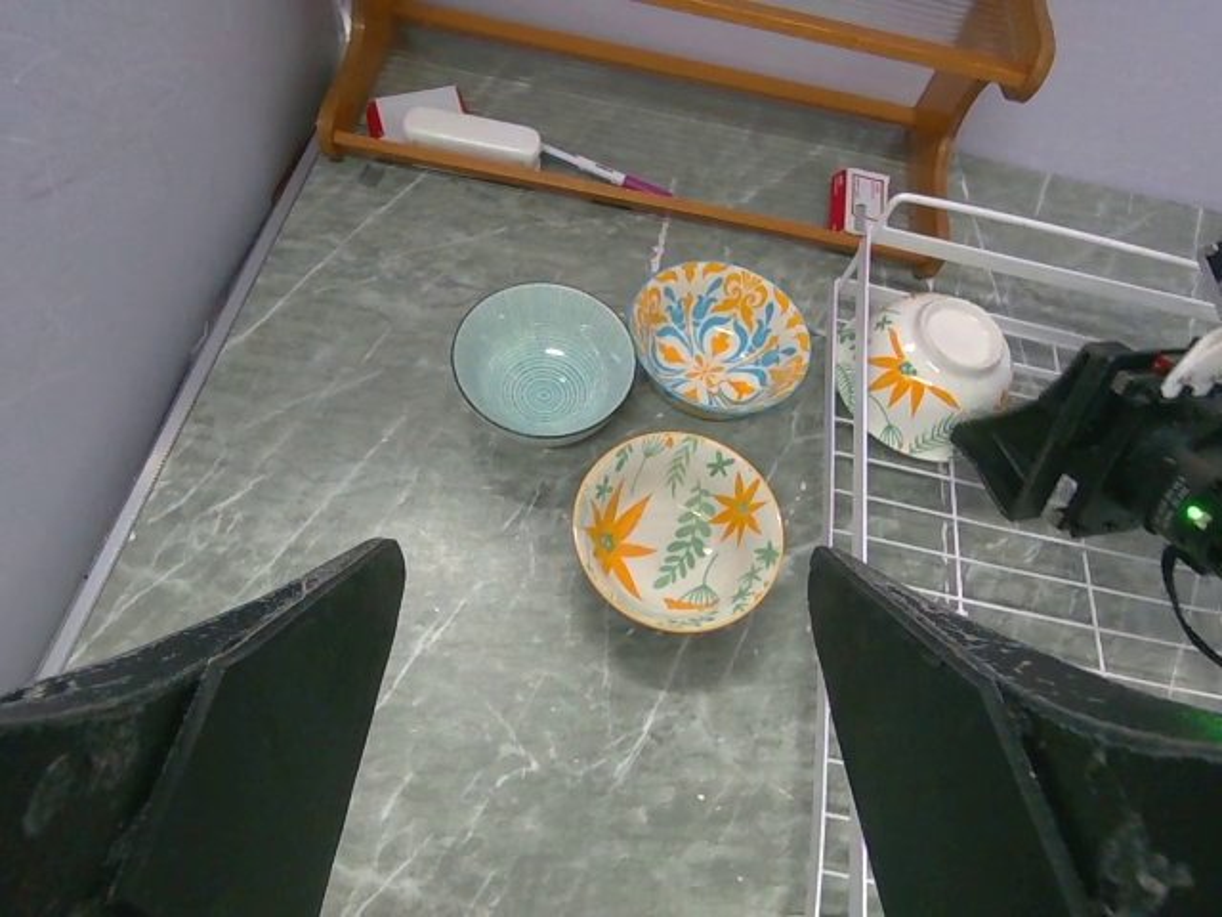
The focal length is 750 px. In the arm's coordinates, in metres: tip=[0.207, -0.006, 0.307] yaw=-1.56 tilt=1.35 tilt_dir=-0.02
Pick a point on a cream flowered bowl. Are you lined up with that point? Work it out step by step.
Cream flowered bowl: pixel (676, 520)
Going straight down, the gripper lands at: (538, 743)
Gap right in the image: about 0.079 m
Gap up in the image: about 0.133 m
Image right, in the arm's axes = (cos(yaw), sin(yaw)) = (cos(-1.56), sin(-1.56)) = (0.011, -1.000)
Image up, in the arm's axes = (-sin(yaw), cos(yaw)) = (1.000, 0.011)
Move = gap right * image right + gap up * image up = 0.079 * (0.011, -1.000) + 0.133 * (1.000, 0.011) = (0.134, -0.078) m
Goal = tip + move = (0.207, -0.006) + (0.134, -0.078) = (0.341, -0.084) m
Length of the move = sqrt(0.134^2 + (-0.078)^2) = 0.155 m
Lined up (within 0.02 m)? 0.155 >= 0.02, so no
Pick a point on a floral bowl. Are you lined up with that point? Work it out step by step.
Floral bowl: pixel (722, 339)
Going straight down, the gripper lands at: (538, 743)
Gap right in the image: about 0.117 m
Gap up in the image: about 0.275 m
Image right, in the arm's axes = (cos(yaw), sin(yaw)) = (cos(-1.56), sin(-1.56)) = (0.011, -1.000)
Image up, in the arm's axes = (-sin(yaw), cos(yaw)) = (1.000, 0.011)
Move = gap right * image right + gap up * image up = 0.117 * (0.011, -1.000) + 0.275 * (1.000, 0.011) = (0.276, -0.114) m
Goal = tip + move = (0.207, -0.006) + (0.276, -0.114) = (0.483, -0.120) m
Length of the move = sqrt(0.276^2 + (-0.114)^2) = 0.299 m
Lined up (within 0.02 m)? 0.299 >= 0.02, so no
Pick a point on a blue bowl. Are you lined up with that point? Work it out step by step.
Blue bowl: pixel (541, 358)
Going straight down, the gripper lands at: (538, 743)
Gap right in the image: about -0.012 m
Gap up in the image: about 0.232 m
Image right, in the arm's axes = (cos(yaw), sin(yaw)) = (cos(-1.56), sin(-1.56)) = (0.011, -1.000)
Image up, in the arm's axes = (-sin(yaw), cos(yaw)) = (1.000, 0.011)
Move = gap right * image right + gap up * image up = -0.012 * (0.011, -1.000) + 0.232 * (1.000, 0.011) = (0.232, 0.015) m
Goal = tip + move = (0.207, -0.006) + (0.232, 0.015) = (0.439, 0.009) m
Length of the move = sqrt(0.232^2 + 0.015^2) = 0.232 m
Lined up (within 0.02 m)? 0.232 >= 0.02, so no
